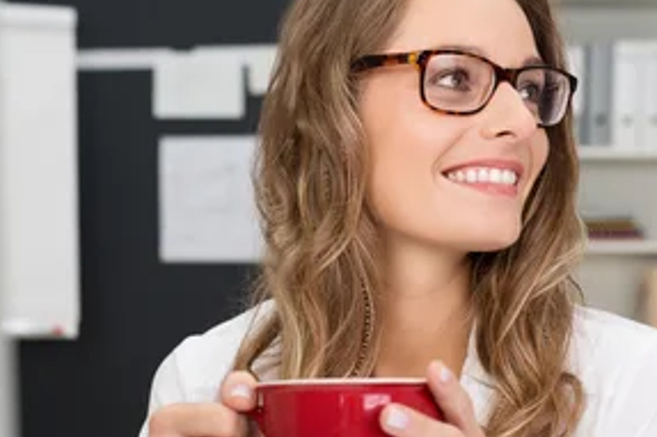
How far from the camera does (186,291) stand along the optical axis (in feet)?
13.9

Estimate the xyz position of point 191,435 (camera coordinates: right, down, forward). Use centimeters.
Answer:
(-9, 14, 78)

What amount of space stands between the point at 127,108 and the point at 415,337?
305 centimetres

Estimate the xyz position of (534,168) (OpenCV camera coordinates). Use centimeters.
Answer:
(21, -5, 127)

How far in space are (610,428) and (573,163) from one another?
317 mm

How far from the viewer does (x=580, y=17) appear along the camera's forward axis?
13.8ft

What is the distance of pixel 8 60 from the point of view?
13.2 ft

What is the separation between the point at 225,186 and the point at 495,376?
3.03 meters

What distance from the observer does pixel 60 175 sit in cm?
406

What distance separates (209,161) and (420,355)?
9.73 ft

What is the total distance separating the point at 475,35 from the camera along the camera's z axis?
123 cm

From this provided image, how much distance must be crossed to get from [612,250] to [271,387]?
3.33m

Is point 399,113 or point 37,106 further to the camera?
point 37,106

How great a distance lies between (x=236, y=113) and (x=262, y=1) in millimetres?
403

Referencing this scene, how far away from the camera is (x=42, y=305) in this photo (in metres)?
4.03

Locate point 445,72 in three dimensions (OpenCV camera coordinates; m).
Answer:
(0.11, -0.14, 1.21)

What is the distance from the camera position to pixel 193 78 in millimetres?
4205

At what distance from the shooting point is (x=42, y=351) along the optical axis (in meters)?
4.21

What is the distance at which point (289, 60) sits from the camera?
133cm

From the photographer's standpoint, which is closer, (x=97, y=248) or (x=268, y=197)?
(x=268, y=197)
